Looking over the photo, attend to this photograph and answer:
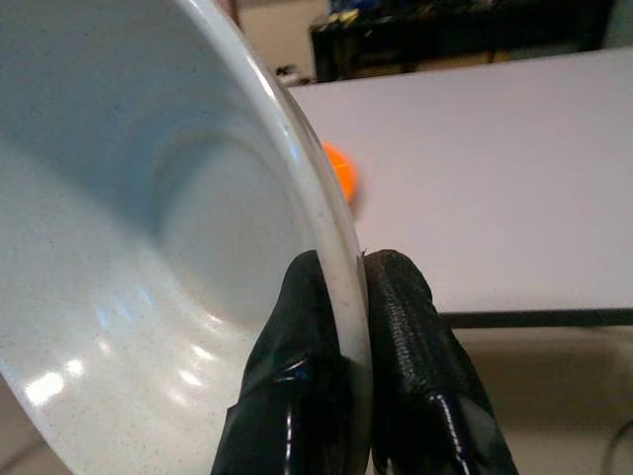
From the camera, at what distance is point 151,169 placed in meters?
0.137

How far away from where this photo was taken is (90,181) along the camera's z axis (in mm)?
144

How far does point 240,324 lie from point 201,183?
0.053 meters

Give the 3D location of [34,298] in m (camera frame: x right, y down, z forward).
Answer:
(-0.106, 0.025, 0.150)

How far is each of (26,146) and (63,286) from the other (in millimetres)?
53

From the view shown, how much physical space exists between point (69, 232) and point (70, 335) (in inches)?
1.59

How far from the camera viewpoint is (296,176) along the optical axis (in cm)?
6.0

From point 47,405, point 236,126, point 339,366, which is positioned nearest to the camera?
point 339,366

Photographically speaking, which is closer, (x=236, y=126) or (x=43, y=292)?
(x=236, y=126)

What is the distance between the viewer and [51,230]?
147mm

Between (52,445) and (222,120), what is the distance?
129 mm

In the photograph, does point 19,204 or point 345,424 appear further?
point 19,204

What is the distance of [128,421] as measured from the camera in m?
0.147

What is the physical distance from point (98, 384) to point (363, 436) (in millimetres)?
128

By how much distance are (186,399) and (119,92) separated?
0.108 meters

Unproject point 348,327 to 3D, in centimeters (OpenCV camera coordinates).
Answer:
(0.5, 1.5, 6.3)

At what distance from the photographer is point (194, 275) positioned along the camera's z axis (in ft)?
0.486

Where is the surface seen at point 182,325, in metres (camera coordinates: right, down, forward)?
(-0.051, 0.035, 0.153)

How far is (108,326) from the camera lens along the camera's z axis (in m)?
0.155

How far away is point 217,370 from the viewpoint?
14.8 centimetres

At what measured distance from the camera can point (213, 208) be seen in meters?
0.129

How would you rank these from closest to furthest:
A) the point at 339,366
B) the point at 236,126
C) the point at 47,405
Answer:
the point at 339,366 < the point at 236,126 < the point at 47,405
